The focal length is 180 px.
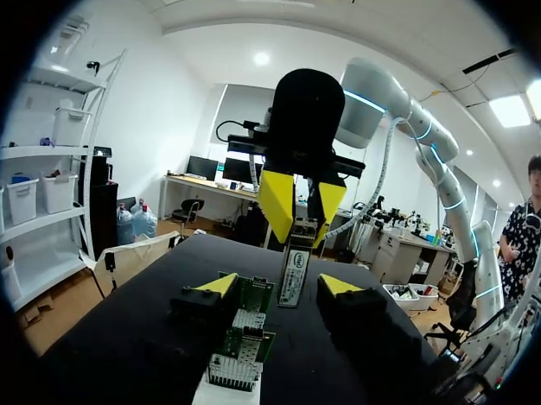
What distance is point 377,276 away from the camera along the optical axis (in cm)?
169.4

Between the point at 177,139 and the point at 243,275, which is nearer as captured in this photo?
the point at 243,275

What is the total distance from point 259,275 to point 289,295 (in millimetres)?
382

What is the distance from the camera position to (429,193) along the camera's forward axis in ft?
7.36

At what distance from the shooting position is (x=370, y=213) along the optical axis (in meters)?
2.00

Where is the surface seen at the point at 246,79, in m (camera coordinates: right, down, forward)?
(-0.428, -2.117, 2.578)

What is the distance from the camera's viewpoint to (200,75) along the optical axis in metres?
2.42

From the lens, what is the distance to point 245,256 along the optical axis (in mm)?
565

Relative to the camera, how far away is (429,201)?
2.21 m

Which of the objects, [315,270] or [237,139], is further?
[315,270]

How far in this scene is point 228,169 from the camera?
2.78m

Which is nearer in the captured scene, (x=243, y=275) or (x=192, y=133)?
(x=243, y=275)

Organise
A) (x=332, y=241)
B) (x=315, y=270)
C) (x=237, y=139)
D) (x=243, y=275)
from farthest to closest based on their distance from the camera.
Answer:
(x=332, y=241) → (x=315, y=270) → (x=243, y=275) → (x=237, y=139)

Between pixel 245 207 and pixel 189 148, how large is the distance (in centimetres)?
148.0

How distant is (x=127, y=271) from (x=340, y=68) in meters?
2.72

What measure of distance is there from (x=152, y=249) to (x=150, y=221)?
110.6 cm

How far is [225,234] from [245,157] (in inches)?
51.90

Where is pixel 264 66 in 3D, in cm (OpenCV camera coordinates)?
(-10.4, -197.1, 210.3)

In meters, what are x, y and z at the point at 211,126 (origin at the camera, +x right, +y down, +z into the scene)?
(-1.091, -1.394, 3.008)

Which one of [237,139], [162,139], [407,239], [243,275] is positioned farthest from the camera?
[162,139]

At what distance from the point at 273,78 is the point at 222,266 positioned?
291.7 centimetres

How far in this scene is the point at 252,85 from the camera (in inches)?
109.96

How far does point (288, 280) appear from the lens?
4.38 inches
